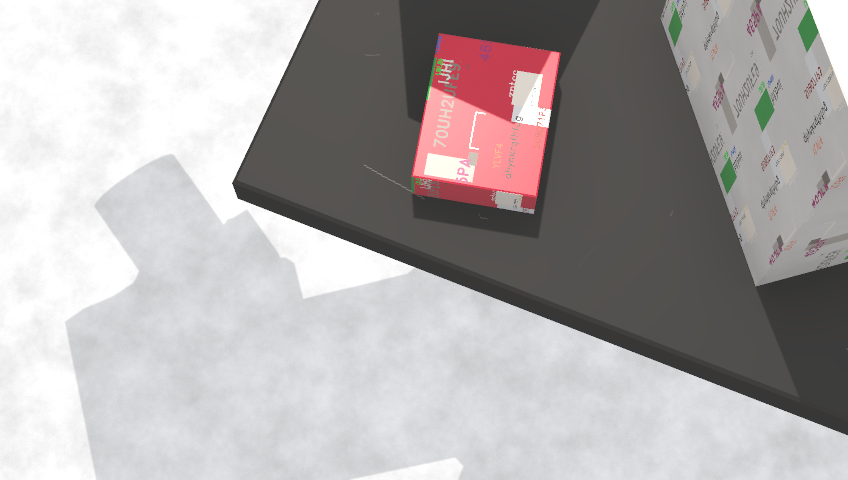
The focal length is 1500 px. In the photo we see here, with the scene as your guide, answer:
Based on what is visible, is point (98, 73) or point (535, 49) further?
point (98, 73)

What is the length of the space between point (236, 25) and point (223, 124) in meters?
0.131

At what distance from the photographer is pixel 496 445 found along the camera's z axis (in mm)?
1681

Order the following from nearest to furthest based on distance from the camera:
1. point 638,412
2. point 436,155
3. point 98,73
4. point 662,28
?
point 436,155, point 662,28, point 638,412, point 98,73

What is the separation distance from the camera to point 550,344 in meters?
1.716

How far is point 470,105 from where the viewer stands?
2.562 ft

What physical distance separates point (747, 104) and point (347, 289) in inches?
41.68

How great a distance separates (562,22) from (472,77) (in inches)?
2.87

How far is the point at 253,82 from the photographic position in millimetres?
1817

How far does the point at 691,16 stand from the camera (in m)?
0.767

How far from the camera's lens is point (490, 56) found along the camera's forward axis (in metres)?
0.789

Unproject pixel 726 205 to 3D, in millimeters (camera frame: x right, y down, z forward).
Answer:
(160, -18, 792)

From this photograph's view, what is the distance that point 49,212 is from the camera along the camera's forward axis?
69.58 inches

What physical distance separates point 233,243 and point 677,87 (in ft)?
3.319

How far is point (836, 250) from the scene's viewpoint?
0.750 m

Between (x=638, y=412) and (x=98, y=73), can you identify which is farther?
(x=98, y=73)

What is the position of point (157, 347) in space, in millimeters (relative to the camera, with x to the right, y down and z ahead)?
(-305, 123, 1717)

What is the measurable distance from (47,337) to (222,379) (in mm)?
209

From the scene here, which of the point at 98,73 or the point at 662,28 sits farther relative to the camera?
the point at 98,73

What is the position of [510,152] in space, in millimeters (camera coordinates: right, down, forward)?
(45, -45, 773)

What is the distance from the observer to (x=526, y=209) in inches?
30.94

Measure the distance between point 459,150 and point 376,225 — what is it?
60mm

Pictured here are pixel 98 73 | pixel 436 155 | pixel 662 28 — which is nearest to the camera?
pixel 436 155
